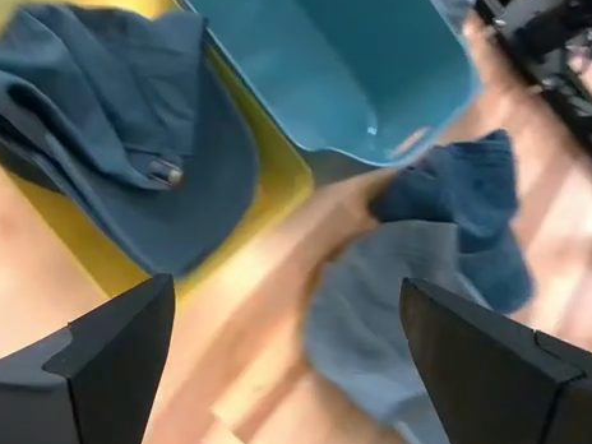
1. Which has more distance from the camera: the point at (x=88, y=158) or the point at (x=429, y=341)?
the point at (x=88, y=158)
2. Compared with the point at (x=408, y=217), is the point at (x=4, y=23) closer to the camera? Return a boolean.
true
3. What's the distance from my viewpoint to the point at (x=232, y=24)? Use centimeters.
about 42.3 cm
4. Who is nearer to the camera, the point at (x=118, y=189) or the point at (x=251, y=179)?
the point at (x=118, y=189)
